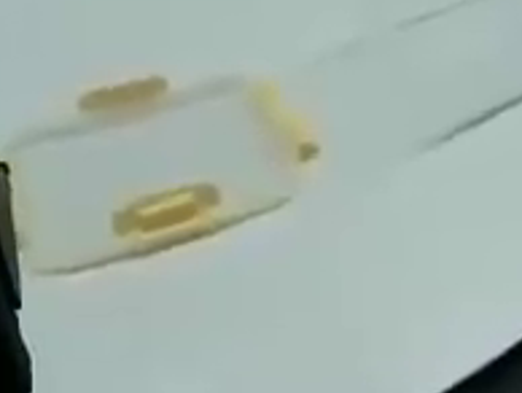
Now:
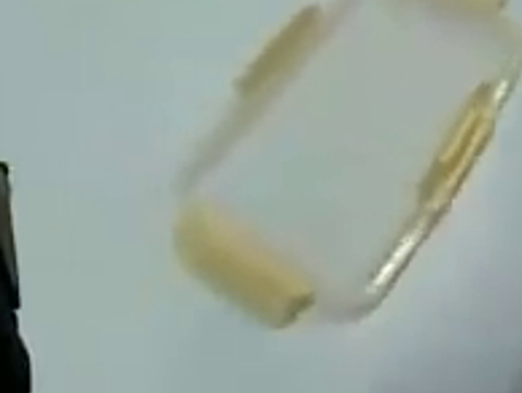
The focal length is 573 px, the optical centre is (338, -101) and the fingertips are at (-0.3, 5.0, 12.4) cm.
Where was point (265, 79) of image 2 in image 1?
[107, 110]
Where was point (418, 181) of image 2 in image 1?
[116, 214]
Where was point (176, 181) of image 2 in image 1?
[10, 142]
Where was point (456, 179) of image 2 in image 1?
[160, 237]
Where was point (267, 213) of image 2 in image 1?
[44, 188]
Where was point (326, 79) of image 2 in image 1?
[147, 133]
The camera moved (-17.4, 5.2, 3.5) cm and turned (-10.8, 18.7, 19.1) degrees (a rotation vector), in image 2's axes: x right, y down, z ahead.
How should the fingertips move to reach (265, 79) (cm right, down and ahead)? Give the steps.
Same point in image 1: (107, 110)
Lens distortion: significant, but it mostly cancels in the depth
Corrected for the turn = (107, 110) rotated by (10.8, -18.7, -19.1) degrees = (-41, 125)
Parallax in x = -41 − 265 = -306 px
Pixels from centre = -41 − 338 = -379 px
Depth = (focal length × move right − pixels from centre × move ahead) / parallax = (573 × (-17.4) − (-379) × 3.5) / (-306) = (-9970.2 − (-1326.5)) / (-306) = -8643.7 / (-306) = 28.2 cm
Right of the camera ≈ -3.8 cm
Down from the camera ≈ 9.2 cm
Offset = (right, down, depth) − fingertips = (-3.8, 9.2, 28.2) − (-0.3, 5.0, 12.4) = (-3.5, 4.2, 15.8) cm
If I closed now, would that point be between the fingertips? no
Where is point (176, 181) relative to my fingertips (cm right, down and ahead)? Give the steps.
Same point in image 1: (10, 142)
Lens distortion: too large to triangulate
Depth by eye ≈ 23.7 cm
Right of the camera ≈ -7.6 cm
Down from the camera ≈ 13.2 cm
Offset = (right, down, depth) − fingertips = (-7.6, 13.2, 23.7) − (-0.3, 5.0, 12.4) = (-7.3, 8.2, 11.3) cm
If I closed now, would that point be between the fingertips? no
